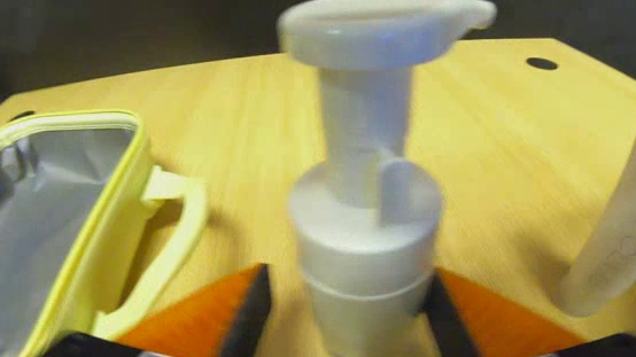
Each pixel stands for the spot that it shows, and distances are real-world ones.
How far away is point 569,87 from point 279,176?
0.409m

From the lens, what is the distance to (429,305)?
13.7 cm

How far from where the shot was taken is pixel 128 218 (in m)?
0.229

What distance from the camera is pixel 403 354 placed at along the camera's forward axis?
0.166 m

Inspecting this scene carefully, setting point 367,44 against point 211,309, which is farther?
point 211,309

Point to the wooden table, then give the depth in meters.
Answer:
[533, 165], 0.291 meters

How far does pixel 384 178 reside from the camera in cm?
8.4

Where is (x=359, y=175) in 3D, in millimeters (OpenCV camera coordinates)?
(10, -1, 88)

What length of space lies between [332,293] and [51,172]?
37.5 centimetres

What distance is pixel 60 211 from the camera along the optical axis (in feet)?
0.961

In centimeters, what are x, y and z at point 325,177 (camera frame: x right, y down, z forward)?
(0.2, 0.0, 10.8)

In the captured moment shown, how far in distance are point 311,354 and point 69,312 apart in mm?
131

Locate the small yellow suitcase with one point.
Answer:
(4, 233)

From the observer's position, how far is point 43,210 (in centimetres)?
29.1

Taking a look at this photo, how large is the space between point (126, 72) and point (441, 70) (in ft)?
1.780

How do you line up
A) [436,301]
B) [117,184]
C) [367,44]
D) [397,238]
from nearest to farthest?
[367,44], [397,238], [436,301], [117,184]

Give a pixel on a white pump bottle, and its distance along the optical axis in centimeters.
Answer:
[363,209], 9.8 centimeters

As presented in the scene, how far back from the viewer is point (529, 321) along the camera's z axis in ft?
0.310

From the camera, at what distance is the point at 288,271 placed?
0.784 ft

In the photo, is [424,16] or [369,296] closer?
[424,16]
